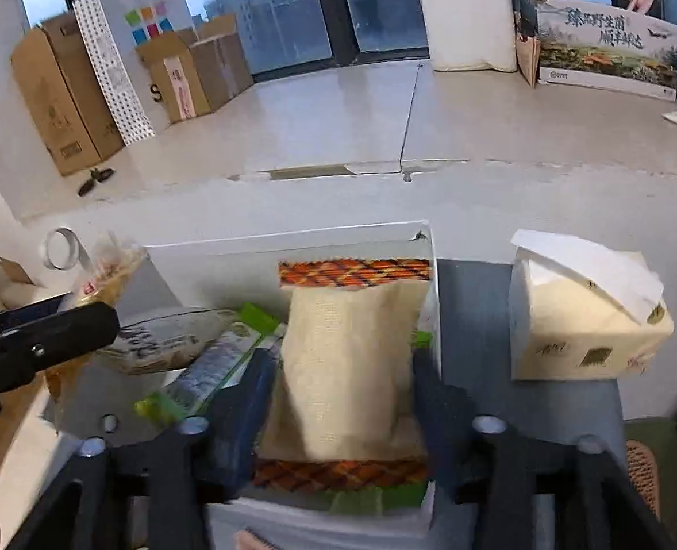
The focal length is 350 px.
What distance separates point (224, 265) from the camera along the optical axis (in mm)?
316

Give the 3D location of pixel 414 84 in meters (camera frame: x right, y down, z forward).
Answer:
(0.125, -0.309, 0.507)

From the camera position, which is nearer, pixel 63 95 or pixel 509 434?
pixel 509 434

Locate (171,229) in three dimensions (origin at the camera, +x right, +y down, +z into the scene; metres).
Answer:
(-0.235, -0.063, 0.456)

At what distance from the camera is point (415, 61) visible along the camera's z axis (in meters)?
0.646

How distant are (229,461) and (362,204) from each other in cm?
31.3

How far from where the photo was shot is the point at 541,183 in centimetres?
28.1

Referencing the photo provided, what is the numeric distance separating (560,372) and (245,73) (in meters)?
0.867

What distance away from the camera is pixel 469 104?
40.2 cm

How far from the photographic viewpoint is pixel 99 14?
0.442 m

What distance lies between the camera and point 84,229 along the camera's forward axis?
1.696 ft

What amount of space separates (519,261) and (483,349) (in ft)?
0.277

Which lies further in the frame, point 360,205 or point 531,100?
point 531,100

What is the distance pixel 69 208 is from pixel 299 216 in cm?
46.0

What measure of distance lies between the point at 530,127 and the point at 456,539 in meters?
0.399

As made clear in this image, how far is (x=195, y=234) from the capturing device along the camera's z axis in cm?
45.1

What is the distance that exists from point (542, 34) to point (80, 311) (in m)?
0.631

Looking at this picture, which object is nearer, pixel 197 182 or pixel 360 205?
pixel 360 205

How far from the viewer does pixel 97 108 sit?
0.589m

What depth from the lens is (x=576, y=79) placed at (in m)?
0.413

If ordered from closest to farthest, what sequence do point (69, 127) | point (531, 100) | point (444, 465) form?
point (444, 465) < point (531, 100) < point (69, 127)

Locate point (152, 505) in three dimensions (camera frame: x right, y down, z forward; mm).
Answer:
(-35, 44, 49)

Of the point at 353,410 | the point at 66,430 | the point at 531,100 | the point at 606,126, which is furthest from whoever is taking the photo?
the point at 531,100
